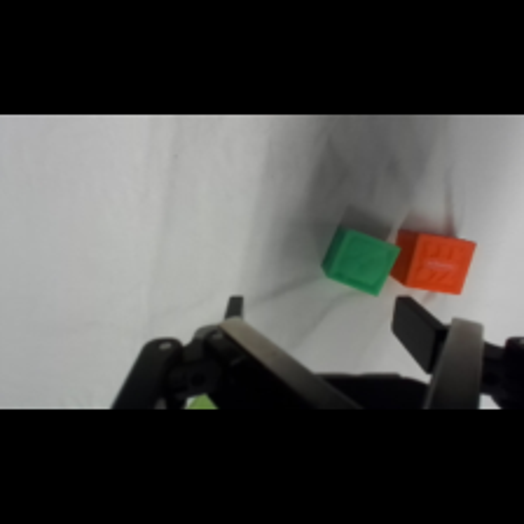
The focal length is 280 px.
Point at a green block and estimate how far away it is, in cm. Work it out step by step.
Location: (363, 263)
Edge pixels: (331, 249), (390, 273)
Apparent size = sqrt((390 - 331)^2 + (273 - 249)^2) = 64 px
Physical size: about 6.6 cm
Depth = focal length * physical size / apparent size = 280 * 6.6 / 64 = 28.9 cm
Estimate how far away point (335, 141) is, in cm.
31.4
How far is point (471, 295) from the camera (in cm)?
33.6
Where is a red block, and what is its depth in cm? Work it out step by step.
Location: (429, 263)
Edge pixels: (429, 288), (438, 237)
Apparent size = sqrt((438 - 429)^2 + (288 - 237)^2) = 52 px
Physical size: about 5.2 cm
Depth = focal length * physical size / apparent size = 280 * 5.2 / 52 = 28.0 cm
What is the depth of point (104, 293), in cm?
37.2
